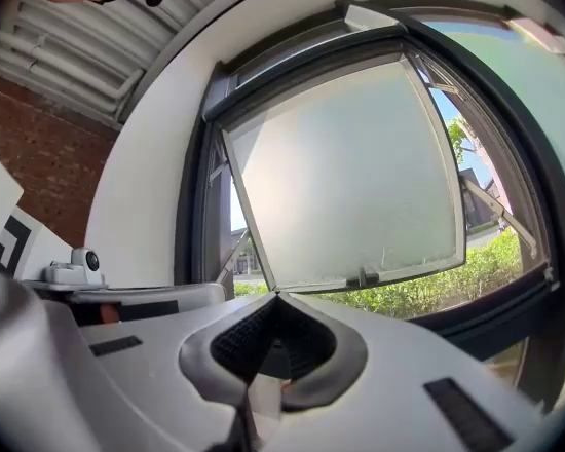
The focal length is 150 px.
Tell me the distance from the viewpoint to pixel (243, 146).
61.6 centimetres
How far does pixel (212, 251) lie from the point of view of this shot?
48.7 centimetres
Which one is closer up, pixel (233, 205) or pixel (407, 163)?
pixel (407, 163)
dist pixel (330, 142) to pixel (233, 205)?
46.1 centimetres
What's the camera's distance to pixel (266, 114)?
54.8 centimetres
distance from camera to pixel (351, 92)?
41.6 centimetres
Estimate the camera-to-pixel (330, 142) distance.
49.0 centimetres
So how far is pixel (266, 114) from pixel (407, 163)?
56.2 centimetres
